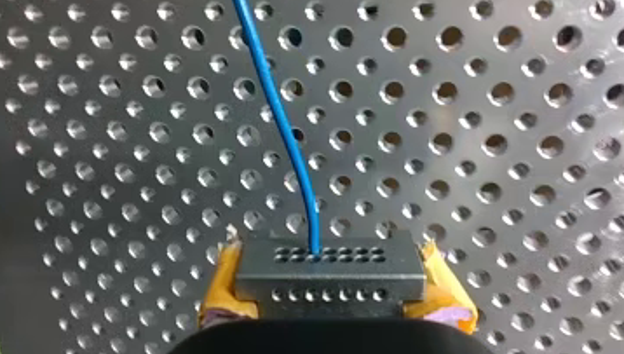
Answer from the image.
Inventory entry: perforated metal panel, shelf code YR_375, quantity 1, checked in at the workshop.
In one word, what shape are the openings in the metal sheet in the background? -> Round
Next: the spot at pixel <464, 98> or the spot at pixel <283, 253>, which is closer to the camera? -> the spot at pixel <283, 253>
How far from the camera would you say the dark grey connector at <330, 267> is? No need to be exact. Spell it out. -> five inches
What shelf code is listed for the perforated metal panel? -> YR_375
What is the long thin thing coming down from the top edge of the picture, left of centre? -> A blue wire
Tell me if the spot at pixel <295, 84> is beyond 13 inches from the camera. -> no
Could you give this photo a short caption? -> Blue wire in a grey connector
